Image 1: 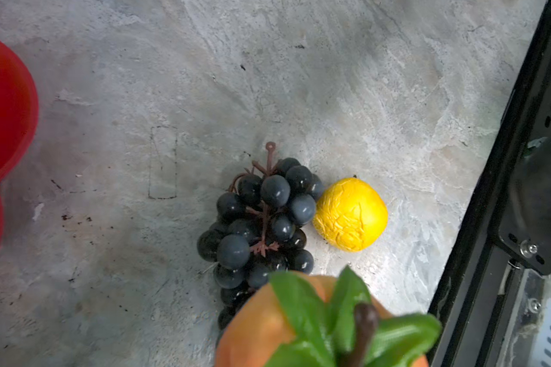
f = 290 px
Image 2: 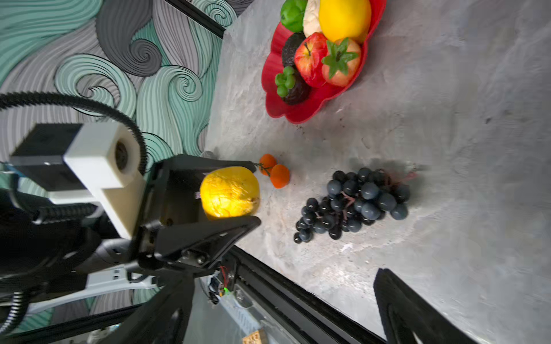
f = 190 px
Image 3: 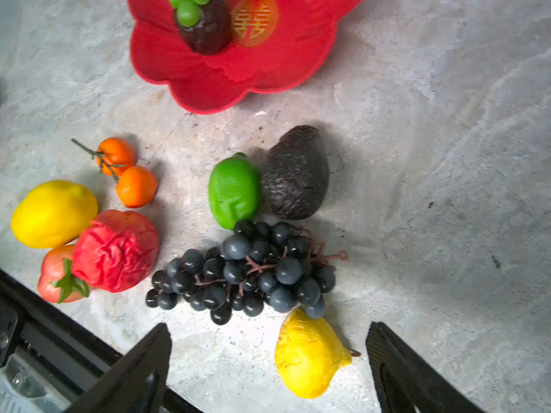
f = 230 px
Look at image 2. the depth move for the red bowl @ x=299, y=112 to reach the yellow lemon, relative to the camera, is closer
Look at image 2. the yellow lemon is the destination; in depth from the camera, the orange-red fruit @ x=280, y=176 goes closer
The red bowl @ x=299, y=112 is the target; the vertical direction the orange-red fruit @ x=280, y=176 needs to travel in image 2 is up.
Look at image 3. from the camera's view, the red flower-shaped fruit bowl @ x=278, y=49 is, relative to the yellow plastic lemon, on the right.
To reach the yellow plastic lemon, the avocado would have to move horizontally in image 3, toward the left.
